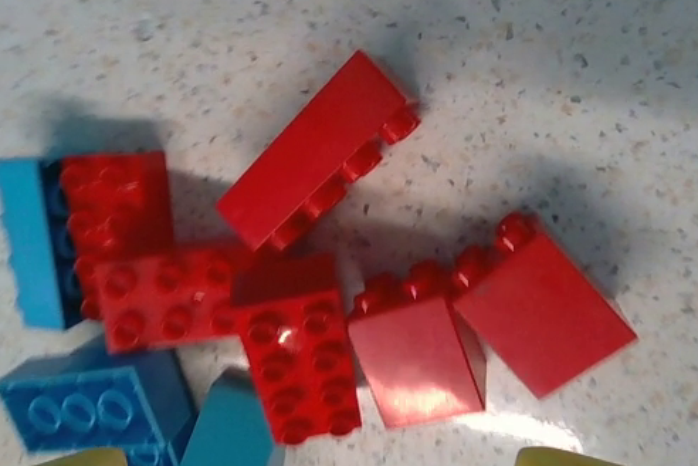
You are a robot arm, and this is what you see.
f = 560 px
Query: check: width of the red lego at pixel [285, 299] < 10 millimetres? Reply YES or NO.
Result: NO.
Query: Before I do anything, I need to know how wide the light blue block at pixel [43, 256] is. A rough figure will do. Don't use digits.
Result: Twenty millimetres.
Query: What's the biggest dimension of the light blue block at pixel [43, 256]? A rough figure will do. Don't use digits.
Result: Sixty-two millimetres.
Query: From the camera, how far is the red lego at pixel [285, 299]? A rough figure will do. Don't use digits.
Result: One hundred fifty-nine millimetres.
